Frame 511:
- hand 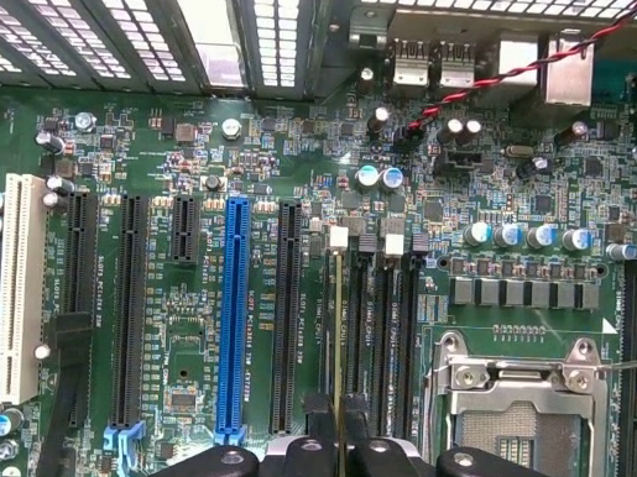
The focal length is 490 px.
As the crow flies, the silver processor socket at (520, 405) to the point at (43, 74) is 22.8 cm.
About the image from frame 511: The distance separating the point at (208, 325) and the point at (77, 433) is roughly 6.8 cm.
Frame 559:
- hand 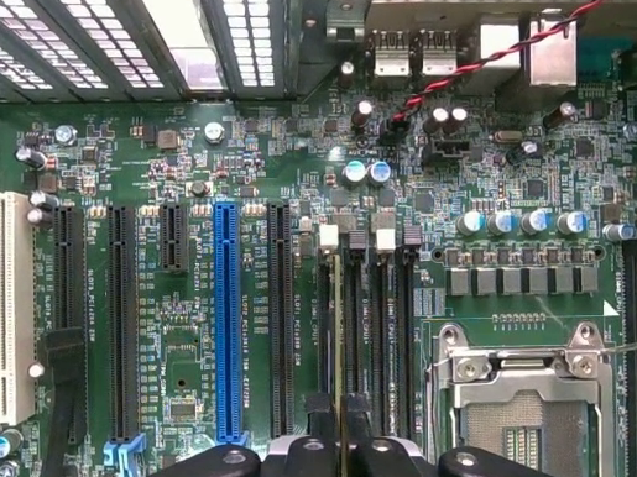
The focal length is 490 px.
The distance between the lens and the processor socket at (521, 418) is 19.3 cm.
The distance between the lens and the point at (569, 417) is 19.5 cm.
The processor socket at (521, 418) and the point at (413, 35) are 15.5 cm apart.
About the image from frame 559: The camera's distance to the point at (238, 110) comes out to 19.8 cm.
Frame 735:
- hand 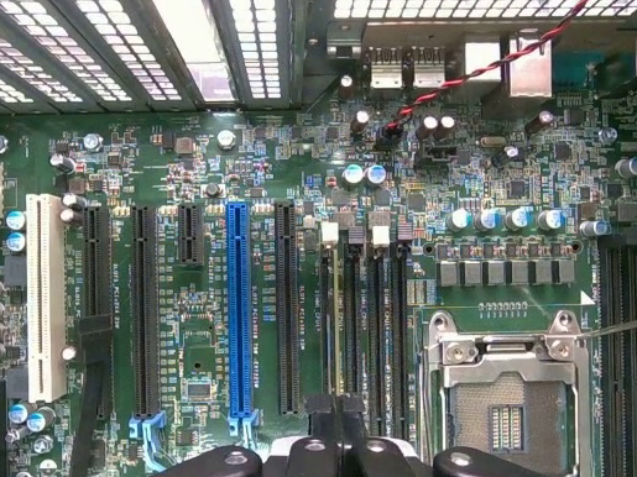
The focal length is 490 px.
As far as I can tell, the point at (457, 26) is 19.1 cm from the camera.
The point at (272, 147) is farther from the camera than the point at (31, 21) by 8.2 cm.
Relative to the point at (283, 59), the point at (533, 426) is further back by 4.4 cm.
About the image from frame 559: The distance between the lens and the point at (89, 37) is 14.3 cm.
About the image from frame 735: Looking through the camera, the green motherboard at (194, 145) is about 21.7 cm away.
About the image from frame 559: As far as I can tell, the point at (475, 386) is 19.1 cm from the camera.
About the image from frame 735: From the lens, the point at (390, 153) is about 22.1 cm away.
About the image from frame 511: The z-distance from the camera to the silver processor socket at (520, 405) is 19.7 cm.
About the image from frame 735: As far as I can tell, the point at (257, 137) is 21.9 cm from the camera.
